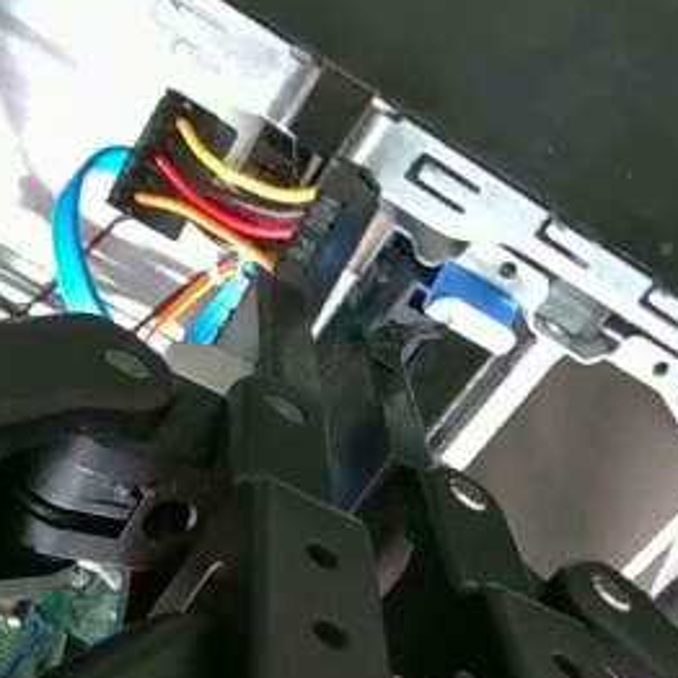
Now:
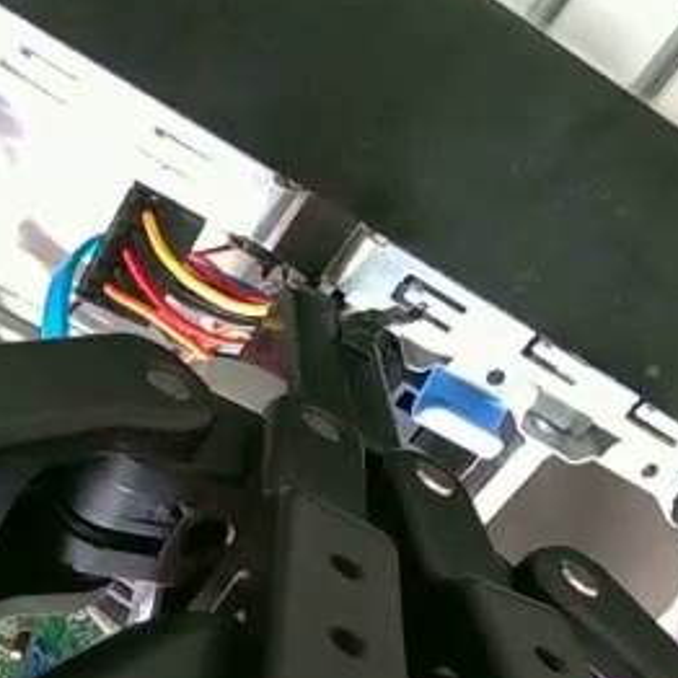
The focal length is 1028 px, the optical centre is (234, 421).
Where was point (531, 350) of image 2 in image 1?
[545, 232]
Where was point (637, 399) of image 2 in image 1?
[650, 284]
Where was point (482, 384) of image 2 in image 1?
[495, 277]
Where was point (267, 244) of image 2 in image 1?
[284, 126]
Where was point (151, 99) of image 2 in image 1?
out of view
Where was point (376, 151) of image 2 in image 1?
[392, 18]
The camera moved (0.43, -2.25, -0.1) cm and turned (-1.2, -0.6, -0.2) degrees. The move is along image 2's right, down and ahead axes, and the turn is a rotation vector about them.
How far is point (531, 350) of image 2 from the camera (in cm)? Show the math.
Match in image 1: (545, 232)
Lens distortion: small
Without the rotation = (545, 232) rotated by (1.2, 0.6, 0.2) degrees = (559, 210)
Parallax in y = 210 - 350 = -140 px
Pixels from centre = 210 - 421 = -211 px
Depth = (focal length * move down - pixels from centre * move ahead) / parallax = (1028 * (-2.25) - (-211) * (-0.1)) / (-140) = (-2313 - 21.1) / (-140) = -2334.1 / (-140) = 16.7 cm
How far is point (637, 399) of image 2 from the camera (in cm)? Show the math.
Match in image 1: (650, 284)
Lens distortion: small
Without the rotation = (650, 284) rotated by (1.2, 0.6, 0.2) degrees = (664, 263)
Parallax in y = 263 - 399 = -136 px
Pixels from centre = 263 - 421 = -158 px
Depth = (focal length * move down - pixels from centre * move ahead) / parallax = (1028 * (-2.25) - (-158) * (-0.1)) / (-136) = (-2313 - 15.8) / (-136) = -2328.8 / (-136) = 17.1 cm
